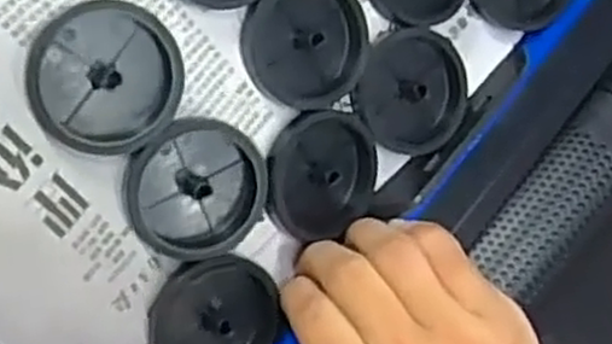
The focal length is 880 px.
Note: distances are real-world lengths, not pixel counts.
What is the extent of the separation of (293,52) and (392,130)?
61mm

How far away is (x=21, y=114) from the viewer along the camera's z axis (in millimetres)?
301

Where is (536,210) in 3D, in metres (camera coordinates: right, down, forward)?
(0.095, 0.016, 0.360)

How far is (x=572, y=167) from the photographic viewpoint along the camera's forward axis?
1.190ft

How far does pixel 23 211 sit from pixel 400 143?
0.16 meters

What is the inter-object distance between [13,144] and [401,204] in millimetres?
167

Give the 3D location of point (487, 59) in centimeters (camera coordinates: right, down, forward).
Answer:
(8.3, -5.2, 40.1)

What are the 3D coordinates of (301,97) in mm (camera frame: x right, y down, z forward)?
(-2, -30, 355)

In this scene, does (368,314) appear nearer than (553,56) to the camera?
Yes

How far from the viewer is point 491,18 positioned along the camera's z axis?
15.64 inches

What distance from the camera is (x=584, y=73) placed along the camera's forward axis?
14.84 inches

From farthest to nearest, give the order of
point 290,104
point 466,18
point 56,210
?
point 466,18 → point 290,104 → point 56,210

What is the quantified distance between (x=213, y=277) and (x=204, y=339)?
0.03 meters

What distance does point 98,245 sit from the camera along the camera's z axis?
32.2 cm

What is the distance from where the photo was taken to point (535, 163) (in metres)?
0.37

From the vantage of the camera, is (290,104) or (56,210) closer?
(56,210)

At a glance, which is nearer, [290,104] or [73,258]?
[73,258]

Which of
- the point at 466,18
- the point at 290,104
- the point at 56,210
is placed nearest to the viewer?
the point at 56,210

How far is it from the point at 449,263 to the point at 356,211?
2.05 inches

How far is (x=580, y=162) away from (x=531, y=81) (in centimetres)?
4.4

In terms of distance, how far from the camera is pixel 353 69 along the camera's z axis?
362mm

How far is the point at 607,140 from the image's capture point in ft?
1.19

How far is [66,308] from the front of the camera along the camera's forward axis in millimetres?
317
